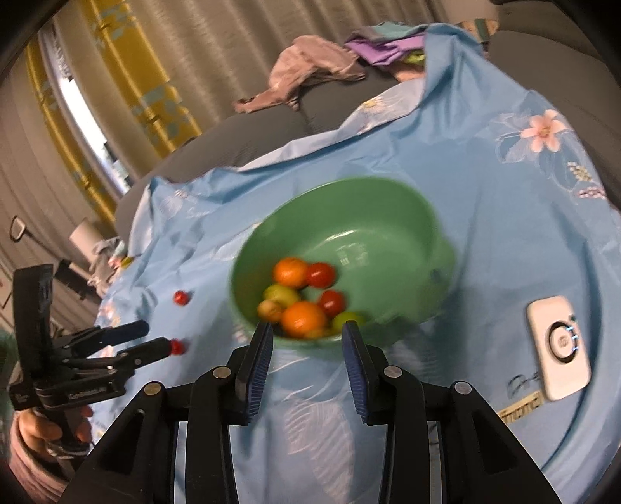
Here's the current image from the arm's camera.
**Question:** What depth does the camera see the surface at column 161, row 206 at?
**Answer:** Roughly 595 millimetres

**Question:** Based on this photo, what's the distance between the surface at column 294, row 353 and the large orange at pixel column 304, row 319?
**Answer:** Roughly 46 millimetres

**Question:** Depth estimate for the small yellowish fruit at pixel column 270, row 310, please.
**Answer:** Roughly 223 millimetres

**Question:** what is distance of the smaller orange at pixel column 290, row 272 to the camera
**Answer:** Roughly 268 millimetres

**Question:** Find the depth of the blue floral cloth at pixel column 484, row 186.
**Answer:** Roughly 275 millimetres

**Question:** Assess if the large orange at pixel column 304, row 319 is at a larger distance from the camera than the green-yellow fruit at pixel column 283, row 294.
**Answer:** No

